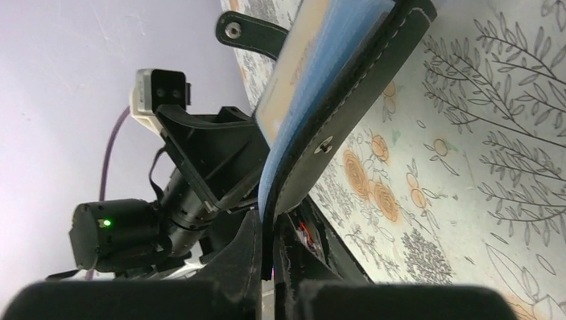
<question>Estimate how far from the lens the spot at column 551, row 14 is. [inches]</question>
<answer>Looks like 3.6 inches.</answer>
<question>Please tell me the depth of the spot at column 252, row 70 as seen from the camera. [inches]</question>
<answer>20.9 inches or so.</answer>
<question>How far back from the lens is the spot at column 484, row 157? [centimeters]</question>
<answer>Roughly 13.0 centimeters from the viewpoint.</answer>
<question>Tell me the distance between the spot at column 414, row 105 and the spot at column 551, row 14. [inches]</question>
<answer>Looks like 2.8 inches.</answer>
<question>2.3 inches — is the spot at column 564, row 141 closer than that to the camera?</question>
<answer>no</answer>
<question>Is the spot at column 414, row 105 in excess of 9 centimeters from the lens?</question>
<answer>yes</answer>
